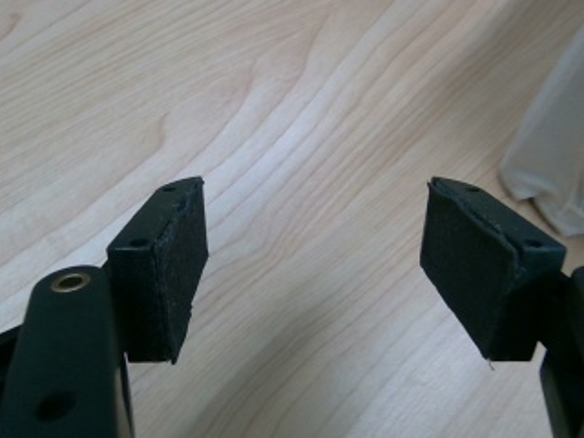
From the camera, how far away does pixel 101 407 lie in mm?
49

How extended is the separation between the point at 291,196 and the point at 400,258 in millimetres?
51

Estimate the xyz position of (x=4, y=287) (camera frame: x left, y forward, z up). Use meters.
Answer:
(0.100, 0.135, -0.024)

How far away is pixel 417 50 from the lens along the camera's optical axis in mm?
209

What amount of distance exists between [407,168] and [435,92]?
0.05m

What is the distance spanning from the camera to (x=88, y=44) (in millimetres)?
186

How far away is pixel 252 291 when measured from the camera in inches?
5.72

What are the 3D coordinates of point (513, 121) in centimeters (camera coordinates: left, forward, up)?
(-10.9, 19.5, 4.8)

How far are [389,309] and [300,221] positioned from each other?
0.157 feet

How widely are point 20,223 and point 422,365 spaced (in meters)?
0.16

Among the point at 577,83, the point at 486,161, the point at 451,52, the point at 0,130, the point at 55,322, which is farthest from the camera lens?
the point at 451,52

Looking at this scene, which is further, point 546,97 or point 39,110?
point 39,110

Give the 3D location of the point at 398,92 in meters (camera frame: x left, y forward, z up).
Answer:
(-0.052, 0.194, 0.062)

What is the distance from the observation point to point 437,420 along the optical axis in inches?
5.24

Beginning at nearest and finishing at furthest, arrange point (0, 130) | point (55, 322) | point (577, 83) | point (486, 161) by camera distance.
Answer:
point (55, 322) → point (577, 83) → point (0, 130) → point (486, 161)

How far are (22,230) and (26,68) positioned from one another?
0.268ft

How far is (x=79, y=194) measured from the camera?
6.03 inches

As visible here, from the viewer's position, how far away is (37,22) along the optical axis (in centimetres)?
18.8

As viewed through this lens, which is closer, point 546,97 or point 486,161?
point 546,97

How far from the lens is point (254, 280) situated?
14.7 cm

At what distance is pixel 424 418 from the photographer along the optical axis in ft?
0.44

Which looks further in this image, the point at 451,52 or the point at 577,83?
the point at 451,52

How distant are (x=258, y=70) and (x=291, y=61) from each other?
0.02 meters
